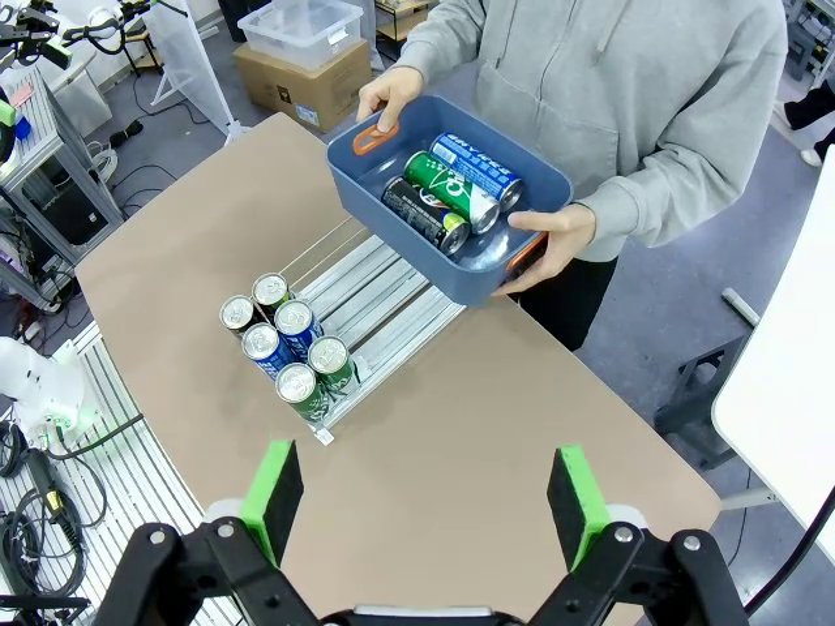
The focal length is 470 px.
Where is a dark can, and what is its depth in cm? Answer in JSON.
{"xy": [441, 227], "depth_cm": 53.9}
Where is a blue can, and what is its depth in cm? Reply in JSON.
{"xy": [465, 159], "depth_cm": 58.1}
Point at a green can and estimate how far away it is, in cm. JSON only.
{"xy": [427, 172], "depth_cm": 57.7}
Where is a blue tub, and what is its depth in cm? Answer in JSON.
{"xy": [467, 274], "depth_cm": 49.7}
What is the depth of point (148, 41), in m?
2.384
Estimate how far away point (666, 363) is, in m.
1.654
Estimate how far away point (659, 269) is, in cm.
181.4
